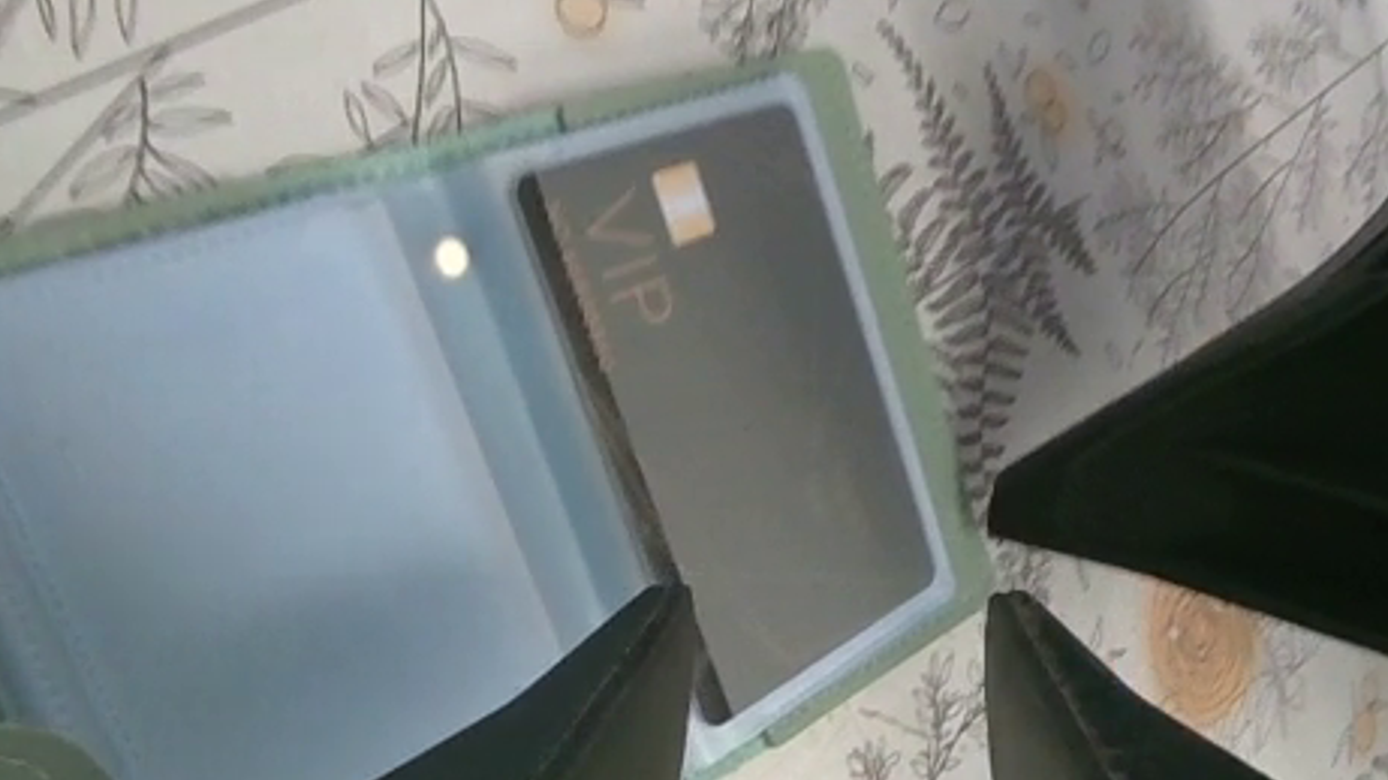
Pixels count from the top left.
If this shot were printed on clear film and looked at from the front, would the dark VIP card at (687, 248) appear on the left or right of the wallet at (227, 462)?
Answer:
Right
Suppose the picture is shown in a mirror. Does the wallet then appear on the right?
Answer:
Yes
If you slide a sheet of paper up over the printed photo from its bottom edge, which of the wallet or the dark VIP card at (687, 248) gets hidden first?
Answer:
The wallet
